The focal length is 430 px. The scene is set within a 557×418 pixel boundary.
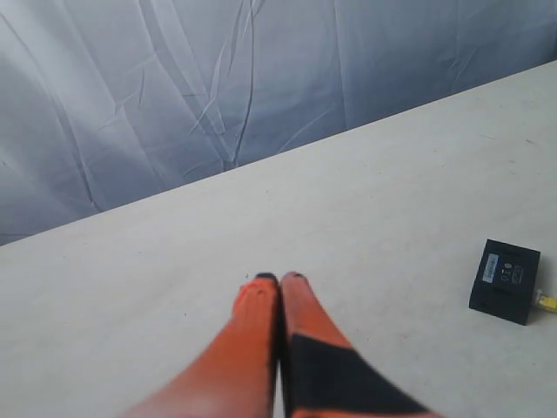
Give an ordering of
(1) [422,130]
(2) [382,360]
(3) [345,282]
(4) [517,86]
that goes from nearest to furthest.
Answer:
(2) [382,360] < (3) [345,282] < (1) [422,130] < (4) [517,86]

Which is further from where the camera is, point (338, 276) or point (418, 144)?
point (418, 144)

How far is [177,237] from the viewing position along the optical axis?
24.07 inches

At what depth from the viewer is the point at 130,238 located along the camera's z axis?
0.628m

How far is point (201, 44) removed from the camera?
722mm

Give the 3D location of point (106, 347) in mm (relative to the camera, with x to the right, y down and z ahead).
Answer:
(-193, 178, 489)

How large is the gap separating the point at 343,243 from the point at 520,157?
0.299 meters

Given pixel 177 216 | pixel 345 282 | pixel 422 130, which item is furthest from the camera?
pixel 422 130

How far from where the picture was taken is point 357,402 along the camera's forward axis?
0.207ft

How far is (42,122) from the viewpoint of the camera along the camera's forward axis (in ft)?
2.323

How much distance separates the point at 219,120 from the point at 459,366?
22.64 inches

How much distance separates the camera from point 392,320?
0.455 metres

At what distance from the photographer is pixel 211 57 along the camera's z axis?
2.427 ft

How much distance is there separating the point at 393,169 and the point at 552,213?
209 millimetres

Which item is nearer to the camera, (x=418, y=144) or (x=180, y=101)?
(x=418, y=144)

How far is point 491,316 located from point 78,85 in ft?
2.184

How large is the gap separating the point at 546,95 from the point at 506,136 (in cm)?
14.9

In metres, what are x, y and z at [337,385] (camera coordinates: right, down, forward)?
(0.009, 0.031, 0.068)

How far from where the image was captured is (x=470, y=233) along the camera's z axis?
52.9cm

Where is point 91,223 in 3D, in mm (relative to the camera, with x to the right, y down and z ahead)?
(-289, 52, 670)

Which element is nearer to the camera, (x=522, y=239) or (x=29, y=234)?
(x=522, y=239)

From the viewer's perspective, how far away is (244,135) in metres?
0.846

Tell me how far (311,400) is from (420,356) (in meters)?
0.404
